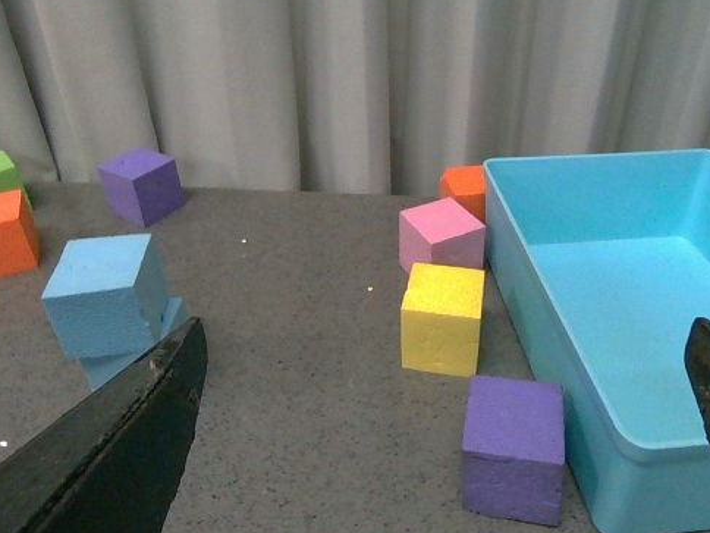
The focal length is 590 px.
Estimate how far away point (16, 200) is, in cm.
58.6
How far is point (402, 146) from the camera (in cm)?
74.2
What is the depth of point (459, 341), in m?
0.44
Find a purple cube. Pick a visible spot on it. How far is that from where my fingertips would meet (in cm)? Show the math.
Where the fingertips would meet: at (432, 333), depth ≈ 10.0 cm
Purple cube: at (514, 445), depth ≈ 33.7 cm
Forward = object depth - fingertip depth = 33.7 - 10.0 = 23.7 cm
Right of the fingertips ≈ 6.6 cm
Down from the fingertips ≈ 11.8 cm
Distance = √(forward² + right² + down²) = √(23.7² + 6.6² + 11.8²) = 27.3 cm
